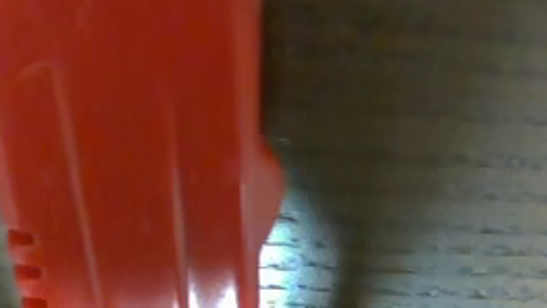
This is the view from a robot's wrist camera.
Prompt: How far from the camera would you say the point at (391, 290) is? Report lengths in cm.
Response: Close to 8.0 cm.

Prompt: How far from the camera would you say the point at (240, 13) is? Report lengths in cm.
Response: Close to 5.3 cm.

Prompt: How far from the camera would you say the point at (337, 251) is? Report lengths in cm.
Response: Close to 7.6 cm.

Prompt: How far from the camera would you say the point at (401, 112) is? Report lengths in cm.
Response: Close to 6.8 cm.

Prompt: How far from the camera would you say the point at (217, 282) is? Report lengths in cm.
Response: Close to 6.3 cm.

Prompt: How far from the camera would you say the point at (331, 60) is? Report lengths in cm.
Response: Close to 6.4 cm.

